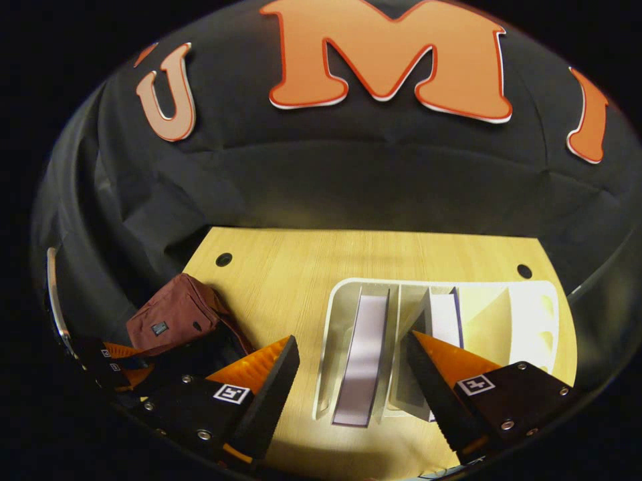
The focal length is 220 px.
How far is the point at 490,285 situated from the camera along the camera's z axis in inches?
8.51

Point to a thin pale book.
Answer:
[362,355]

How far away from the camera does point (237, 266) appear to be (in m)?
0.556

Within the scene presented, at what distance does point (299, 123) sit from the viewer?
293mm

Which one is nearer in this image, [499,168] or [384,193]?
[499,168]

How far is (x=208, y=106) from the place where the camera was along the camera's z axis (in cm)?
27.6

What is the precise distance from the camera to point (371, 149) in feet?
1.025

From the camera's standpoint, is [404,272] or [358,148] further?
[404,272]

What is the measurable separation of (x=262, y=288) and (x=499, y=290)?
0.479 metres

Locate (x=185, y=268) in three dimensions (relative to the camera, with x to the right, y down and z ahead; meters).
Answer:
(-0.440, 0.096, 0.590)

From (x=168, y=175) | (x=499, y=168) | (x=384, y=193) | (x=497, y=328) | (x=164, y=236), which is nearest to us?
(x=497, y=328)

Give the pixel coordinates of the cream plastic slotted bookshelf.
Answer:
[536, 314]

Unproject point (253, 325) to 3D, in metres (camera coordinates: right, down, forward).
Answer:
(-0.152, 0.205, 0.419)

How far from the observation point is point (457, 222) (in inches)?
17.62

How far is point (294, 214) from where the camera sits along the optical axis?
52.8 cm

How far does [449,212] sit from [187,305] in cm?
60.3

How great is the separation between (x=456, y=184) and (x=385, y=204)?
158mm

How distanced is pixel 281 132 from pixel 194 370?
53.0 centimetres

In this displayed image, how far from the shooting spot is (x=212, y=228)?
713 mm
